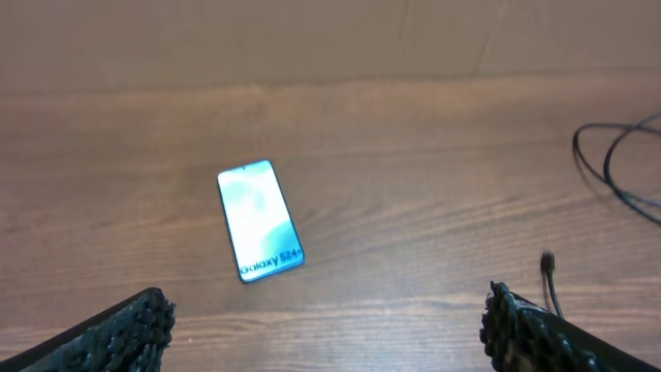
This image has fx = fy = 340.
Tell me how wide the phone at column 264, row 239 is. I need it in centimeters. 7.5 centimeters.
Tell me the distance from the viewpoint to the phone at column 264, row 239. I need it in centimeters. 39.3 centimeters.
